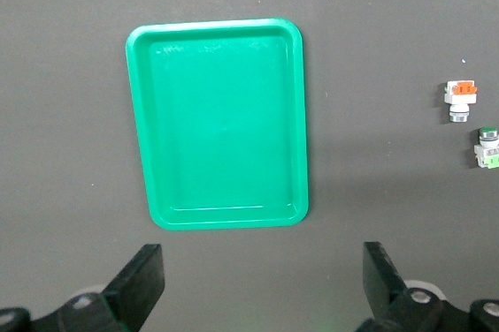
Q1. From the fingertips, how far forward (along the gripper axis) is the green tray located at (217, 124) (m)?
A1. 0.402

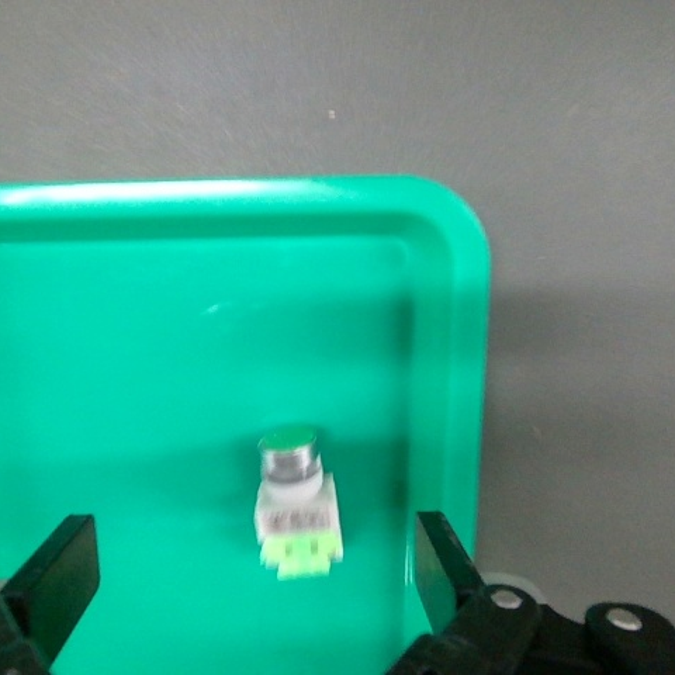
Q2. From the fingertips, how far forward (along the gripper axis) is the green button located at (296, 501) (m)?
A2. 0.078

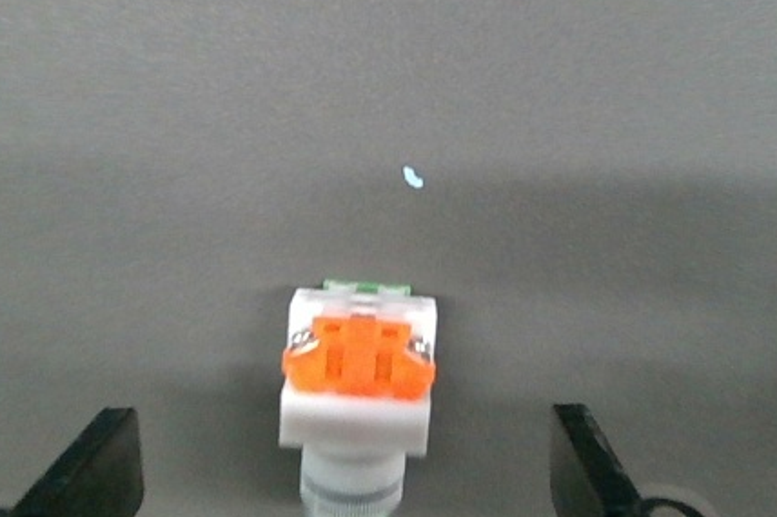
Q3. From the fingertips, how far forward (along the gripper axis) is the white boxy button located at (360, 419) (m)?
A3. 0.009

